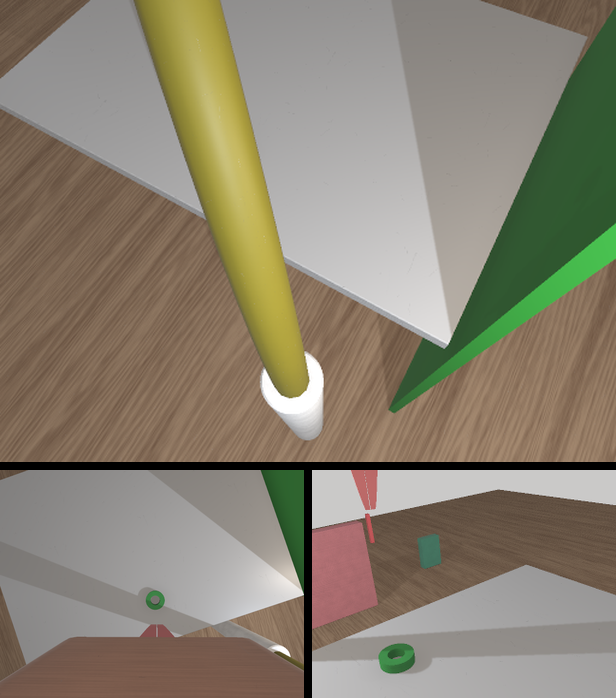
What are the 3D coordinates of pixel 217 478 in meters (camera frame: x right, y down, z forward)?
(0.231, -0.371, 0.444)

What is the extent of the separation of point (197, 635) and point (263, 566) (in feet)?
3.13

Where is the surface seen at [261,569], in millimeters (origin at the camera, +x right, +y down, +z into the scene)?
(380, -50, 441)

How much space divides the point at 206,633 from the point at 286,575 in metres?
0.93

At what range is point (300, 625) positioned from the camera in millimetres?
1204

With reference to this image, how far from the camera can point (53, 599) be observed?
0.45 m

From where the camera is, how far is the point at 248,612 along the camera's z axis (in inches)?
17.39

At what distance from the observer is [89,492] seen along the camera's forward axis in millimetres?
450

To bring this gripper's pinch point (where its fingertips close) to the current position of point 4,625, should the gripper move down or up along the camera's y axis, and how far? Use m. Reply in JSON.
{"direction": "down", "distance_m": 0.349}

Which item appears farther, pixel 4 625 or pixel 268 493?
pixel 4 625

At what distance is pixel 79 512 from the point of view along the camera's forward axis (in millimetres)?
451

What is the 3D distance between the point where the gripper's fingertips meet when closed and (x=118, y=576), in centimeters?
32.0

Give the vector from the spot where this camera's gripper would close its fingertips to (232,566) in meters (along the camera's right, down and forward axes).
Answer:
(0.275, -0.117, 0.278)

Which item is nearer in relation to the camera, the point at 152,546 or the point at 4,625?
the point at 152,546

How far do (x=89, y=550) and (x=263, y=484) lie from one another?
0.65 metres

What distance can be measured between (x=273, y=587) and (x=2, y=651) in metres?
2.16

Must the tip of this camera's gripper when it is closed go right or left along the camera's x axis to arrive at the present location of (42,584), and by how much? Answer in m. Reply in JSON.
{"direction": "left", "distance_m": 0.397}

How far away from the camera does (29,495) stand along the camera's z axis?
0.45 metres

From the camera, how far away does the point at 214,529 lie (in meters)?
0.44

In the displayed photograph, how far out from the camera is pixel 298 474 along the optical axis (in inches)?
14.39

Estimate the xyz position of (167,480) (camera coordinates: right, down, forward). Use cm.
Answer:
(5.3, -36.4, 44.6)

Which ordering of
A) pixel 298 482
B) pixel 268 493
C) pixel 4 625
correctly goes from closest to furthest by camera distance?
pixel 298 482
pixel 268 493
pixel 4 625

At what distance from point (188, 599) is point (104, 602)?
29.5cm

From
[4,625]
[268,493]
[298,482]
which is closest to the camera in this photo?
[298,482]

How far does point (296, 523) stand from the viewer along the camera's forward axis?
0.41 m

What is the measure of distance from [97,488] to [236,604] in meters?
0.64
